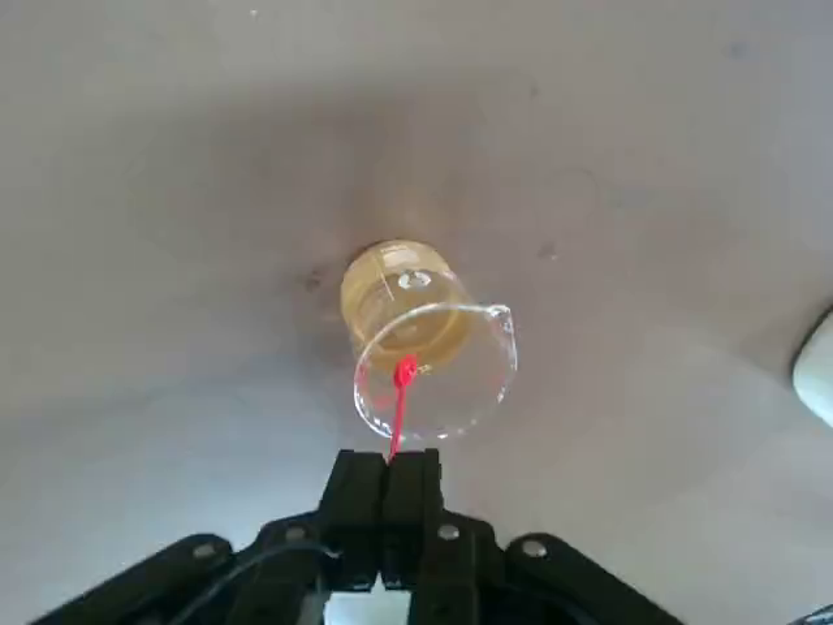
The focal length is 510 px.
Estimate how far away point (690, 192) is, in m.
0.33
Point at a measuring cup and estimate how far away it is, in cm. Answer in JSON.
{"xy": [406, 306], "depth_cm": 23.1}
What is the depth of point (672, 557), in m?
0.55
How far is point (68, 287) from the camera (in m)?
0.27
